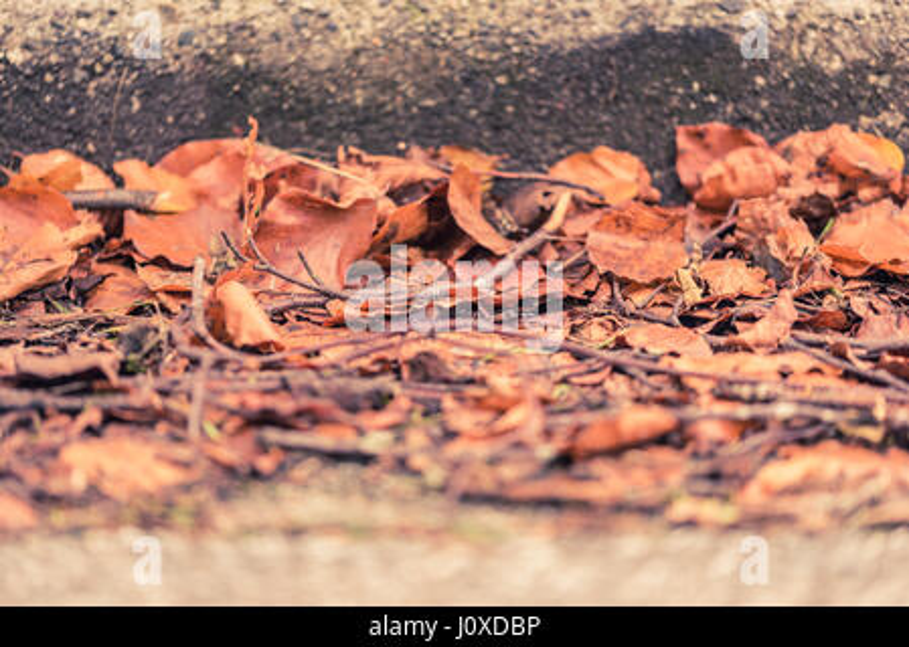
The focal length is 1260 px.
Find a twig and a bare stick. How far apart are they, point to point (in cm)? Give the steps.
Twig: pixel (529, 178), depth ≈ 67.4 cm
Bare stick: pixel (112, 199), depth ≈ 63.2 cm
Offset across the image ≈ 21.2 cm
Depth offset = 67.4 − 63.2 = 4.2 cm
Distance = √(offset across the image² + depth offset²) = √(21.2² + 4.2²) = 21.6 cm
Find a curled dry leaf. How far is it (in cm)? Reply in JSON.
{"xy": [118, 468], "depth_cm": 45.0}
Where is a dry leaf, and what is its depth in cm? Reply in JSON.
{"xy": [608, 174], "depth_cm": 67.9}
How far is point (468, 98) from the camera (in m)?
0.70
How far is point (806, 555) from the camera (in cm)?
44.4
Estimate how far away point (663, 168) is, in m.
0.70
